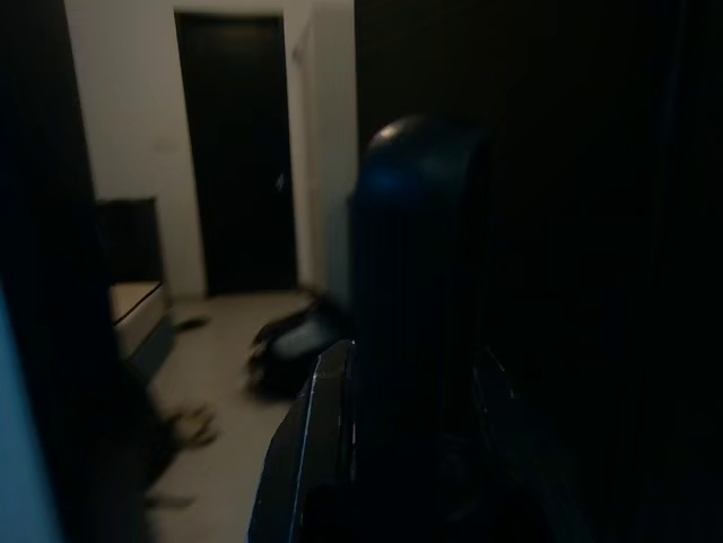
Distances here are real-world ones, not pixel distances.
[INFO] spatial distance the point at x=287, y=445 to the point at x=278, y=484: 0.6 cm
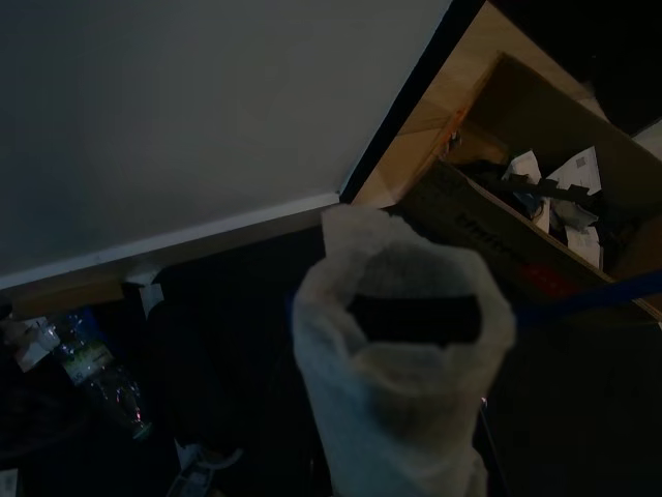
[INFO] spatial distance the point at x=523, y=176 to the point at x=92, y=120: 66.4 cm
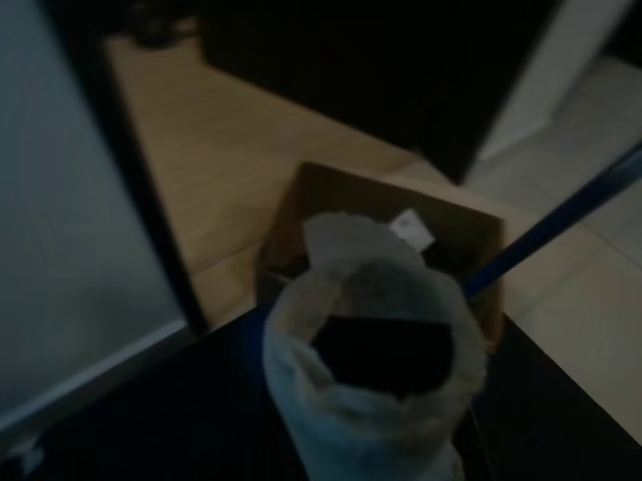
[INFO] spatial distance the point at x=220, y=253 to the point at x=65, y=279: 41.7 cm
